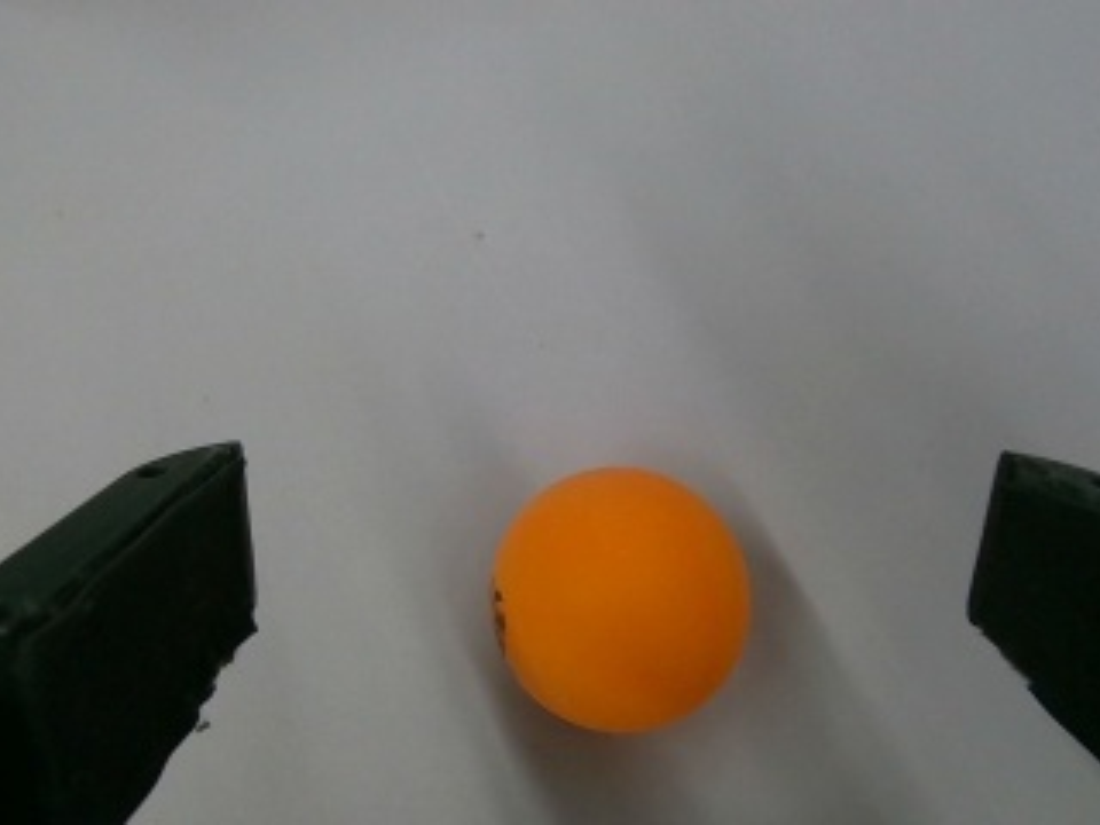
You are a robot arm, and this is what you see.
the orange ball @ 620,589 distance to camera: 10 centimeters
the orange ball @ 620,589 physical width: 4 centimeters
